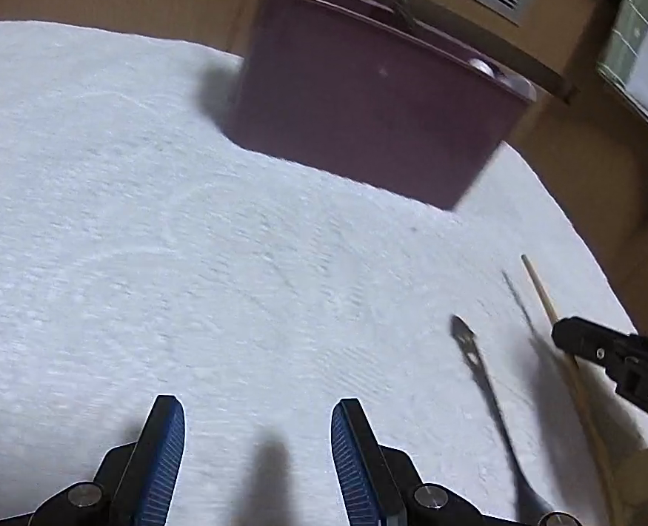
quick q: point (479, 338) under 54 cm from the cam?
Yep

Given point (261, 151) and point (255, 366), return the one farther from the camera.
point (261, 151)

Quick one: depth of point (341, 78)? [cm] Digits only.
25.1

Would point (392, 71) be farther from the viewpoint than point (564, 245)?
Nope

How much distance separates the camera from point (164, 484)? [cm] Digits only.
8.8

